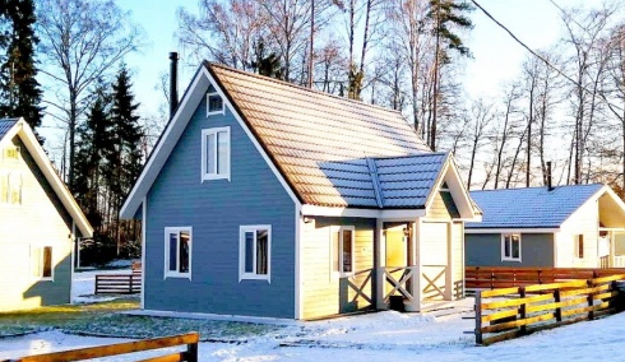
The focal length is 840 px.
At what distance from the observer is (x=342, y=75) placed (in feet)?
134

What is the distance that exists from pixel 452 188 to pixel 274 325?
737 centimetres

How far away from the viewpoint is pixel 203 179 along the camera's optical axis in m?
23.1

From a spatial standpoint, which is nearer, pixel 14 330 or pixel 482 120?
pixel 14 330

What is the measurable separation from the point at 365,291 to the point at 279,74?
66.3ft

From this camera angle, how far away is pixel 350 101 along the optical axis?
2766 cm

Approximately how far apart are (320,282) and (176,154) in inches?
230

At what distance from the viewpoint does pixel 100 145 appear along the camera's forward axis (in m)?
56.0

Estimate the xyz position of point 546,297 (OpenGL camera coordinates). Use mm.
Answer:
(5260, -2630, -18679)

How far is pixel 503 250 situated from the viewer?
35338 mm

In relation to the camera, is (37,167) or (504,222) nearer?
(37,167)

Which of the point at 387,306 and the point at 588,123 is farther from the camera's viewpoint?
the point at 588,123

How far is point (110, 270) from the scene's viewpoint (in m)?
47.5

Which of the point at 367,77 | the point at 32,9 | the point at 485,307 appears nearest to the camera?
the point at 485,307

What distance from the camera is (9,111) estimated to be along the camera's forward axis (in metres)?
48.3

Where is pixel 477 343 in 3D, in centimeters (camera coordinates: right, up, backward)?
(321, -316, -1626)

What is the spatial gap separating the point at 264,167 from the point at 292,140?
1460 mm

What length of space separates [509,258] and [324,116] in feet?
44.9

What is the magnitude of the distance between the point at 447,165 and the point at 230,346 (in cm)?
882

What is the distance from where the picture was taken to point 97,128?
55.5m

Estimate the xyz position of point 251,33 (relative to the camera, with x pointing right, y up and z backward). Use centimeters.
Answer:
(-287, 699, -3988)

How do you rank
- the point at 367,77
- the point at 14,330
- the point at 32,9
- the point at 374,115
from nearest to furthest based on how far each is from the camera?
1. the point at 14,330
2. the point at 374,115
3. the point at 367,77
4. the point at 32,9

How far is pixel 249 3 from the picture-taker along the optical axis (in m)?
39.2
